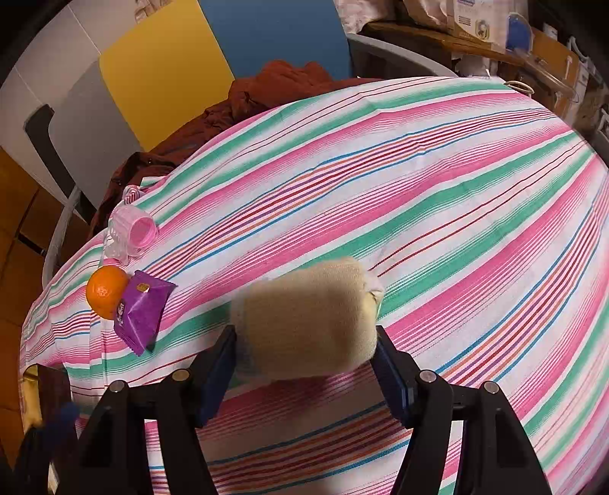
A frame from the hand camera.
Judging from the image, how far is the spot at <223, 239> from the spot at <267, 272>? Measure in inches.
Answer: About 2.0 in
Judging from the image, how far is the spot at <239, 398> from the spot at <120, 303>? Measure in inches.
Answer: About 4.7 in
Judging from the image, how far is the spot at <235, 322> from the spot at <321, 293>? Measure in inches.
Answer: About 1.7 in
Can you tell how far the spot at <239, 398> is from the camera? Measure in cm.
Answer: About 12.3 cm
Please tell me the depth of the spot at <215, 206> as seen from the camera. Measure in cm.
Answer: About 19.5 cm
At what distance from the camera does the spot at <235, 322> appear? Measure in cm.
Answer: About 10.4 cm
